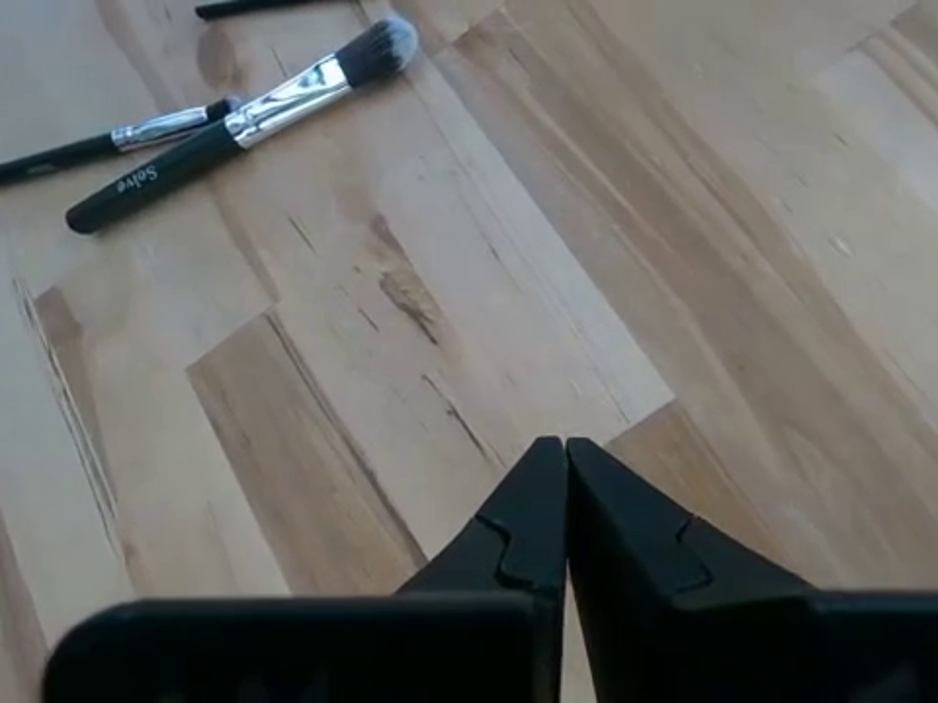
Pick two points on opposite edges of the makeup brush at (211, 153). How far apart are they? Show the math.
True size ≈ 14.5 cm
Endpoints: (80, 233), (414, 31)
Size in the image = √((414 - 80)² + (233 - 31)²) = 390 px
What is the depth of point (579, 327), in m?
0.19
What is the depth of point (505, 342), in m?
0.20
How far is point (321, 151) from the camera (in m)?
0.22
